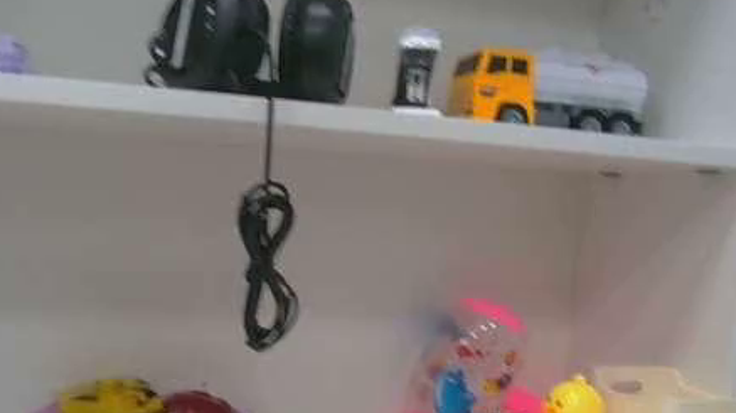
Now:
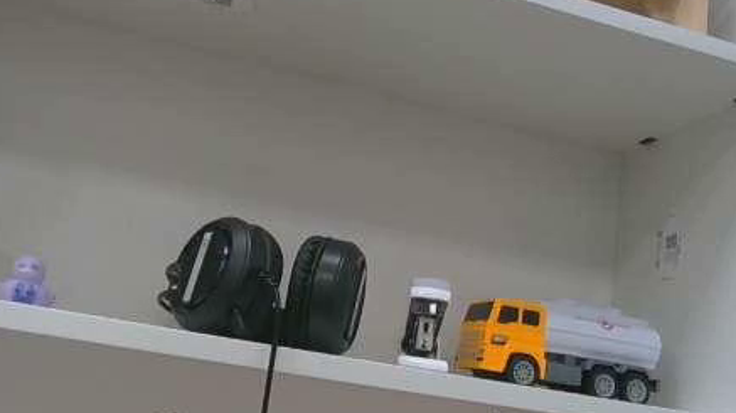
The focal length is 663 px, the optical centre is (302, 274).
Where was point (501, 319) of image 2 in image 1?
[489, 70]
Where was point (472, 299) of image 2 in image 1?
[459, 54]
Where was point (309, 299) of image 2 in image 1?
[299, 53]
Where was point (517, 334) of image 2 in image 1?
[506, 84]
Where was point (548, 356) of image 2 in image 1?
[537, 105]
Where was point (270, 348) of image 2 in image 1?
[266, 103]
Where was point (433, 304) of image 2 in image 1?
[423, 54]
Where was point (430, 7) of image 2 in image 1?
out of view
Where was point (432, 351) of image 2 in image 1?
[423, 101]
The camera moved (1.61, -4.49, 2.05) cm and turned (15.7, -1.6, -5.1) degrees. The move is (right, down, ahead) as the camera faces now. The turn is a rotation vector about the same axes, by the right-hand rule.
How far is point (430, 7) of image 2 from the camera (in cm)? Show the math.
Match in image 1: out of view, so can't triangulate
Estimated depth ≈ 59.7 cm
